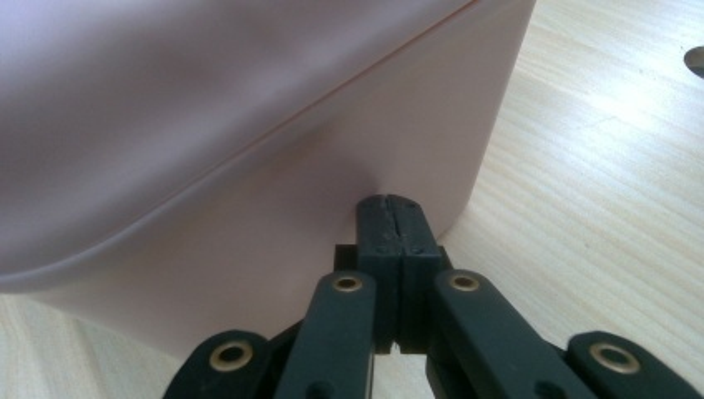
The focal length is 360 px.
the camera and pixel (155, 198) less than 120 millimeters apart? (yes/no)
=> yes
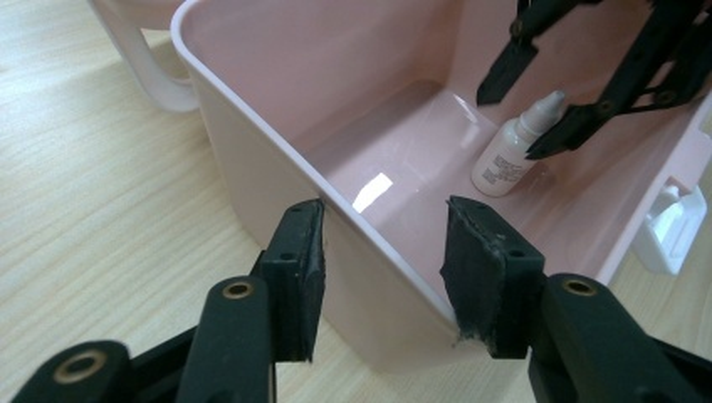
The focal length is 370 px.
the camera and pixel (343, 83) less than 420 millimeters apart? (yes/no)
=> yes
